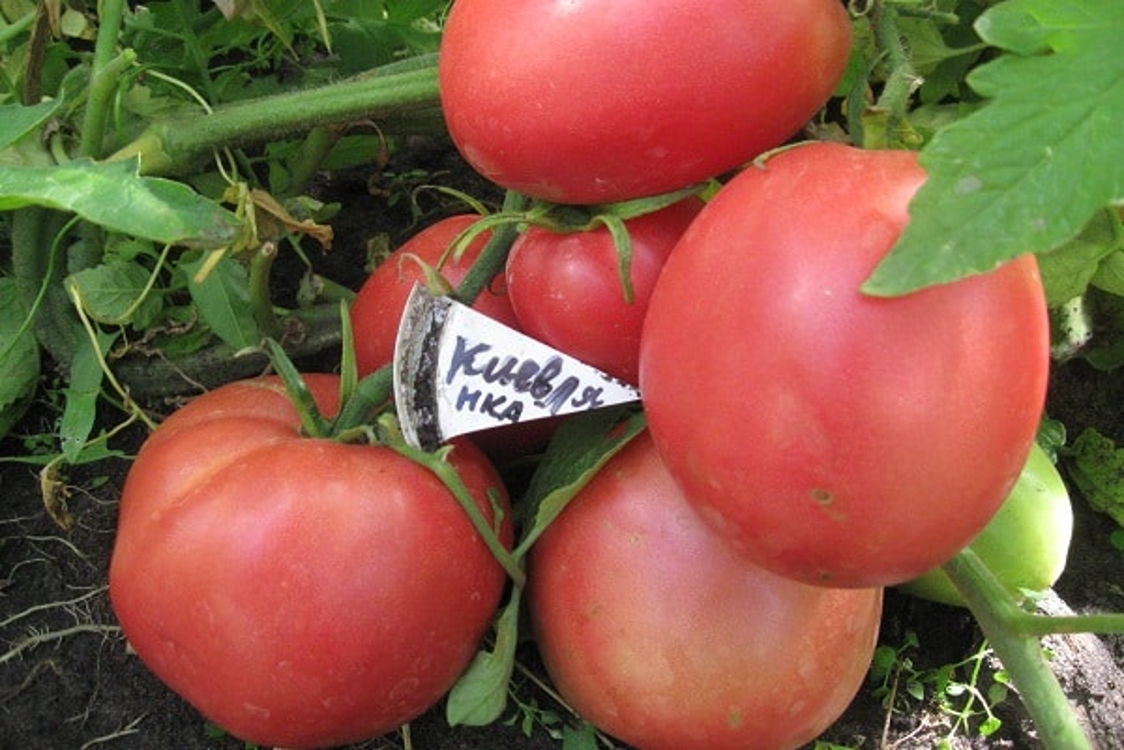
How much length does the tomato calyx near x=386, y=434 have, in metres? About 0.091 m.
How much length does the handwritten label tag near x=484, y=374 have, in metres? About 0.064 m.
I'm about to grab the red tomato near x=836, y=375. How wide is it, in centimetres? About 9.2 cm.
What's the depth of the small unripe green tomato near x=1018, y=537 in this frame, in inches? About 21.0 in.
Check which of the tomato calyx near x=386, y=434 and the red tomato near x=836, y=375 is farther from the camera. The tomato calyx.
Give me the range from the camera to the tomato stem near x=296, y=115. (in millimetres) About 529 mm.
